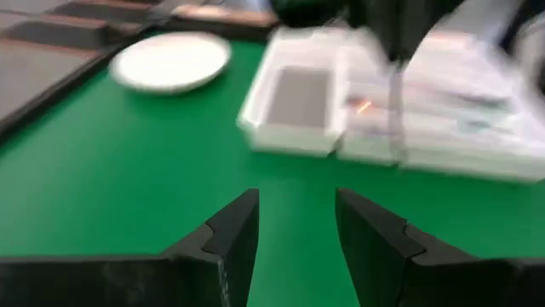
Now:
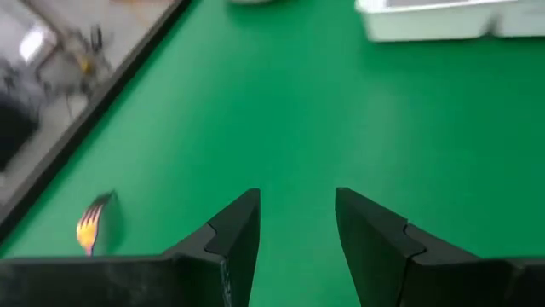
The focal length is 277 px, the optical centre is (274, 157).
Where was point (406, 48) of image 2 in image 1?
[280, 155]
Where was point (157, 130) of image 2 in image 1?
[14, 220]
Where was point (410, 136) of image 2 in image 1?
[278, 236]
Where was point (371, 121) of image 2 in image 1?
hidden
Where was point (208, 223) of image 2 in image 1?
on the gripper
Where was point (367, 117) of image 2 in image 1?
hidden
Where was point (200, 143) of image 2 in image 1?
[69, 237]
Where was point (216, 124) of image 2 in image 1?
[93, 216]
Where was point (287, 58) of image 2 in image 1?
[179, 152]
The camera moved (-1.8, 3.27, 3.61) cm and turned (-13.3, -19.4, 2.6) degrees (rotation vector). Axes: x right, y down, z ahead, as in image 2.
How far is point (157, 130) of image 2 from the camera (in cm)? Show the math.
Same point in image 1: (14, 220)
Lens distortion: small
Without the rotation = (14, 220) rotated by (13.3, 19.4, -2.6) degrees = (157, 155)
Parallax in y = 155 - 130 = 25 px
Pixels from centre = 155 - 157 = -2 px
Depth = (focal length * move down - pixels from centre * move ahead) / parallax = (277 * 3.27 - (-2) * 3.61) / 25 = (905.79 - (-7.22)) / 25 = 913.01 / 25 = 36.5 cm
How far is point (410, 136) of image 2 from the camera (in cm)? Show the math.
Same point in image 1: (278, 236)
Lens distortion: small
Without the rotation = (278, 236) rotated by (13.3, 19.4, -2.6) degrees = (377, 170)
Parallax in y = 170 - 136 = 34 px
Pixels from centre = 170 - 157 = 13 px
Depth = (focal length * move down - pixels from centre * move ahead) / parallax = (277 * 3.27 - 13 * 3.61) / 34 = (905.79 - 46.93) / 34 = 858.86 / 34 = 25.3 cm
